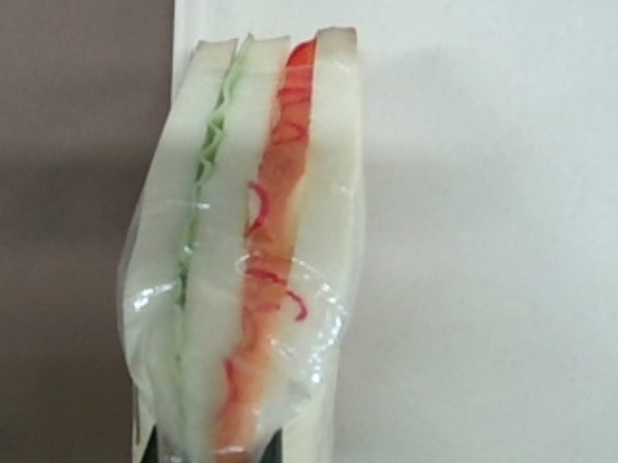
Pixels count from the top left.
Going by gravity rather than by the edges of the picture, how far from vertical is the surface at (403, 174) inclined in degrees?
89
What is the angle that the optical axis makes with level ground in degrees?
77
